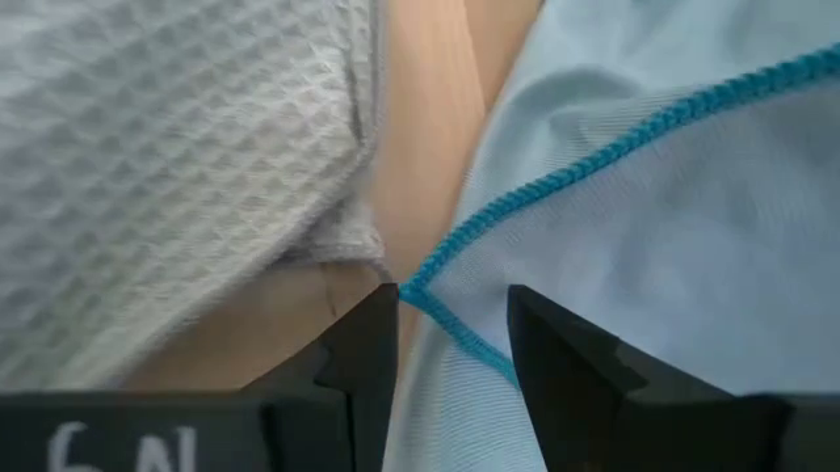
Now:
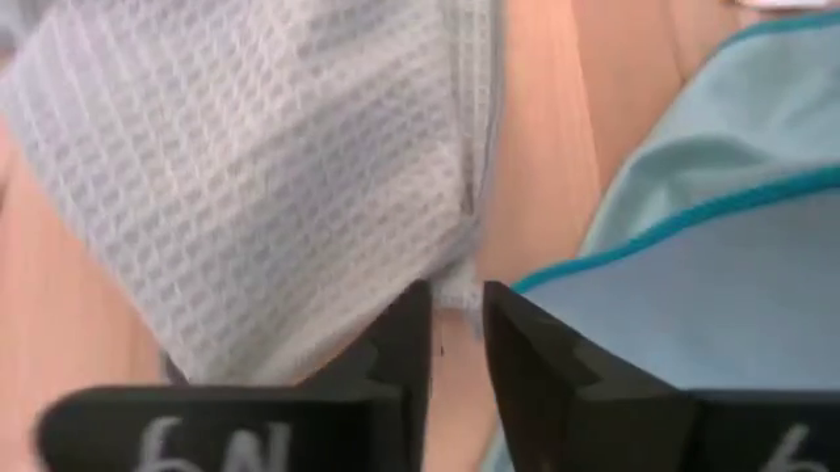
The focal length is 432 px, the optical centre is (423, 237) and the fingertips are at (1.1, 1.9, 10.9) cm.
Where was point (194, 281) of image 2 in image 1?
out of view
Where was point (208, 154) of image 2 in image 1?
out of view
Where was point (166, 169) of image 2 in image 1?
out of view
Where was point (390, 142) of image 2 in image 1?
[248, 35]
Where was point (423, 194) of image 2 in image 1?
[298, 113]
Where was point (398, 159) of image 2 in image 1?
[260, 62]
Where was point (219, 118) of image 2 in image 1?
out of view
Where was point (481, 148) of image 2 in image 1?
[365, 62]
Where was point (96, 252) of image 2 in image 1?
out of view
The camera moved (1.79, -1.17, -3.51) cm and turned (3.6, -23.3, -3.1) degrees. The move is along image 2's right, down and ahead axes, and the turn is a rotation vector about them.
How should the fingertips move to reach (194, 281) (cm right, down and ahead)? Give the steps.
In image 1: out of view, so can't triangulate
Estimated depth ≈ 13.3 cm
Right of the camera = (x - centre x) × depth / focal length = (194 - 423) × 13.3 / 432 = -7.1 cm
Down from the camera = (y - centre y) × depth / focal length = (281 - 237) × 13.3 / 432 = 1.4 cm
Offset = (right, down, depth) - fingertips = (-7.1, 1.4, 13.3) - (1.1, 1.9, 10.9) = (-8.2, -0.5, 2.4) cm
Between the fingers? no
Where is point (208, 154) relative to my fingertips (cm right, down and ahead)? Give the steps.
In image 1: out of view, so can't triangulate
Estimated depth ≈ 14.0 cm
Right of the camera = (x - centre x) × depth / focal length = (208 - 423) × 14.0 / 432 = -7.0 cm
Down from the camera = (y - centre y) × depth / focal length = (154 - 237) × 14.0 / 432 = -2.7 cm
Offset = (right, down, depth) - fingertips = (-7.0, -2.7, 14.0) - (1.1, 1.9, 10.9) = (-8.1, -4.6, 3.1) cm
Between the fingers? no
